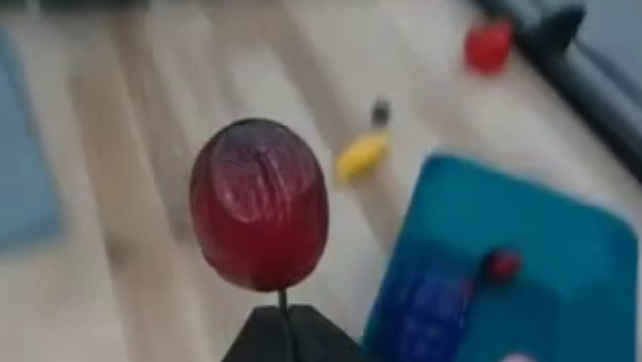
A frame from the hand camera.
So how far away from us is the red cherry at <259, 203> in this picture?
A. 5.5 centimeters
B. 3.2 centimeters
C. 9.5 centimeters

C

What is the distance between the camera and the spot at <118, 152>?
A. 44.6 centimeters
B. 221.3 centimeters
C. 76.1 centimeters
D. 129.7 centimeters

A

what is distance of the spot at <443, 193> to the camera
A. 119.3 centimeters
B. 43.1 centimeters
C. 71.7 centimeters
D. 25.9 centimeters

B

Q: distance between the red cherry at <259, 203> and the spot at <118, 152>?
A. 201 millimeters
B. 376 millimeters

B

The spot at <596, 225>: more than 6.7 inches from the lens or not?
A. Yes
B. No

A

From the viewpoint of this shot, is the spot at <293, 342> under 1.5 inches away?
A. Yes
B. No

B

